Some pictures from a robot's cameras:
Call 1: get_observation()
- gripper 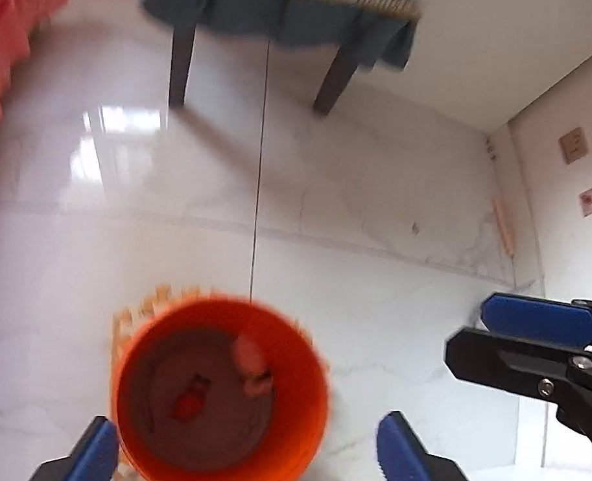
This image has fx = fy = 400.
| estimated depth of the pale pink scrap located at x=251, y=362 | 20.7 in |
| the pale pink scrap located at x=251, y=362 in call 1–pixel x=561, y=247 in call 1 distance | 30.4 in |
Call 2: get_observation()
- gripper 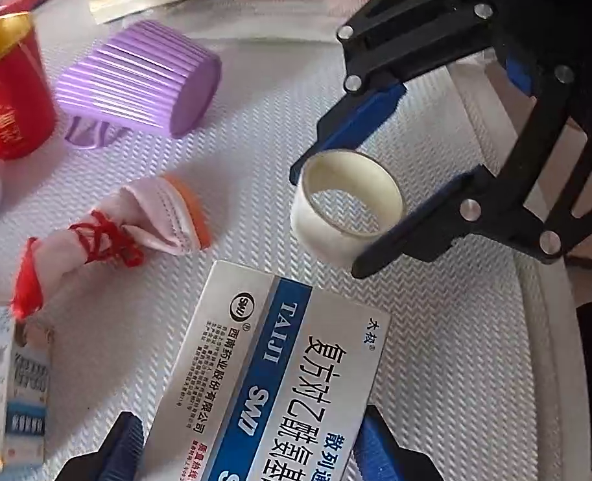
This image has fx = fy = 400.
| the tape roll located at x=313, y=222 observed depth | 5.4 in |
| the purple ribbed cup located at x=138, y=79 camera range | 6.0 in |
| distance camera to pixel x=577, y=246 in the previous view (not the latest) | 30.5 in |
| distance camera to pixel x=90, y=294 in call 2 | 6.5 in |
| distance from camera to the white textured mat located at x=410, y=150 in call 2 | 8.5 in |
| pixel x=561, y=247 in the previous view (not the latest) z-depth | 32.2 in |
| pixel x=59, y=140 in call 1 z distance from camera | 26.1 in |
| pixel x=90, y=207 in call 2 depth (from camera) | 7.1 in |
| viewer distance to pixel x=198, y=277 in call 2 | 6.7 in |
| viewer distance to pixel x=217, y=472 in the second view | 3.5 in |
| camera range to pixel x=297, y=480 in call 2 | 3.6 in |
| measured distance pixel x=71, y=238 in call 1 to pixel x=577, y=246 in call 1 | 40.9 in |
